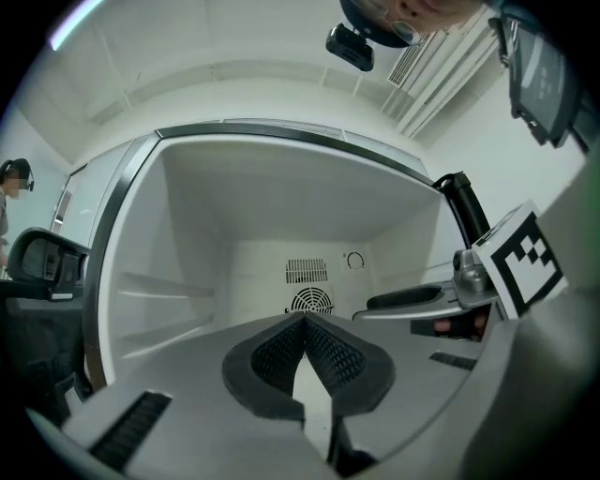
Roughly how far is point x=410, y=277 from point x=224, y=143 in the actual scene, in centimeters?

Around 34.0 cm.

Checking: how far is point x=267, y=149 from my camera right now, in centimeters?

Around 10.6 cm.

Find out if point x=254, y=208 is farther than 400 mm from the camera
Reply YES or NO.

NO.

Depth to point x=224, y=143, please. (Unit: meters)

Around 0.094 m.

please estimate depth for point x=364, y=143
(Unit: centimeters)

Around 110.0 cm.

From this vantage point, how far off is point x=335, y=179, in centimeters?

Around 14.6 cm.

